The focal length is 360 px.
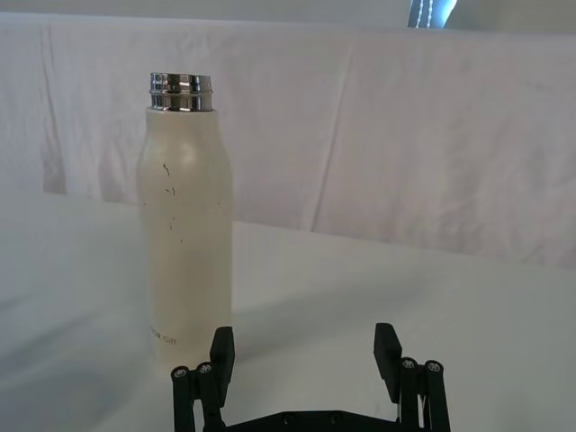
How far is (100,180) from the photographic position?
2.278 feet

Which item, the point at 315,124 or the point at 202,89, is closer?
the point at 202,89

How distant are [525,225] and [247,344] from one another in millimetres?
471

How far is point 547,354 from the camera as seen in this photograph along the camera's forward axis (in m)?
0.334

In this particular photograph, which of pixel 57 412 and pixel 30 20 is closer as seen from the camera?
pixel 57 412

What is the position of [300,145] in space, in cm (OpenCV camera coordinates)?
(1.5, -12.4, 57.7)

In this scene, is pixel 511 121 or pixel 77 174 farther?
pixel 77 174

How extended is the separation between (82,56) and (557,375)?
31.48 inches

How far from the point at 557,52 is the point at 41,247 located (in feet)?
2.406

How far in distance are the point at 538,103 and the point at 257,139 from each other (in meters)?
0.414

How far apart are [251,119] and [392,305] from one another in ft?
1.210

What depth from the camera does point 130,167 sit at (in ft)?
2.197

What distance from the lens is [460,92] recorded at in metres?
0.503

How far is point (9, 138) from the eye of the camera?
2.322ft

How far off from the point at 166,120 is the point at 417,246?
1.608 feet

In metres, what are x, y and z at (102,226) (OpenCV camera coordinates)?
(-0.292, 0.007, 0.544)

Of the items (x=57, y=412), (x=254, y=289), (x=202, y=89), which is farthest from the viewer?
(x=254, y=289)

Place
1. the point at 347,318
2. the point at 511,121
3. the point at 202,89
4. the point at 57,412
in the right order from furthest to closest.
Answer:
the point at 511,121, the point at 347,318, the point at 57,412, the point at 202,89

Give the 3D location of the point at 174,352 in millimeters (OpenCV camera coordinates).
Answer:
(-87, 97, 261)

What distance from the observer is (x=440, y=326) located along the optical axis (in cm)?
36.4

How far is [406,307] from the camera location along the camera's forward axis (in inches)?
15.49

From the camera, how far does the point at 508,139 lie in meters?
0.510

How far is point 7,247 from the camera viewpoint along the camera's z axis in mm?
465
